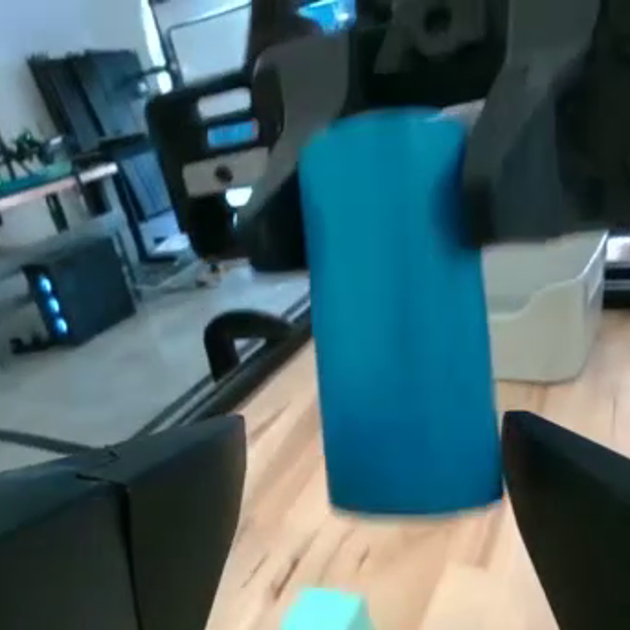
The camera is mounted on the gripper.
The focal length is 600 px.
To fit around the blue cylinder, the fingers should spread 29 millimeters.
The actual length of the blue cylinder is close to 64 millimeters.
